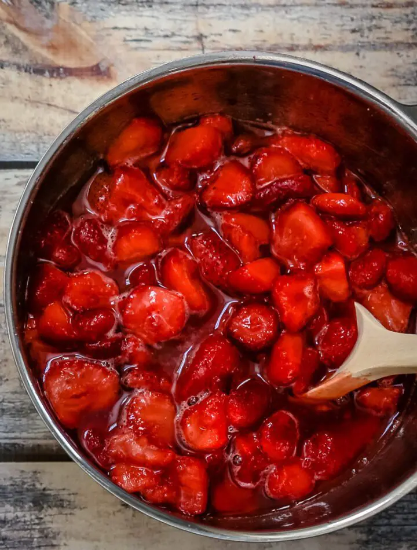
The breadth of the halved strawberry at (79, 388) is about 3.0cm.
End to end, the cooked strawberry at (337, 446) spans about 3.7cm.
